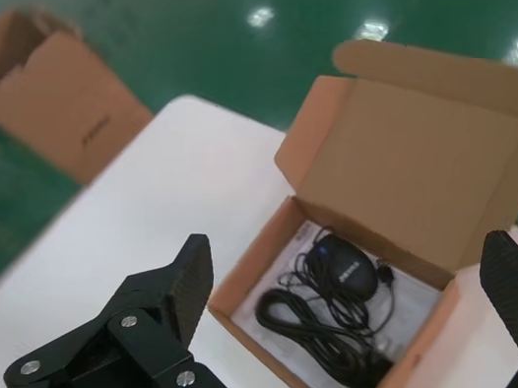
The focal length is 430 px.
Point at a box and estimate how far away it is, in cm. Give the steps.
Pixel: (42, 88)
Opposite edges: (9, 132), (89, 49)
Apparent size = sqrt((89 - 9)^2 + (132 - 49)^2) = 115 px
Physical size: about 27.0 cm
Depth = focal length * physical size / apparent size = 430 * 27.0 / 115 = 101.0 cm
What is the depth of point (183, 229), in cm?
66.8
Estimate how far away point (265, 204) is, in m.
0.63
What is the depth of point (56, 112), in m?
1.04
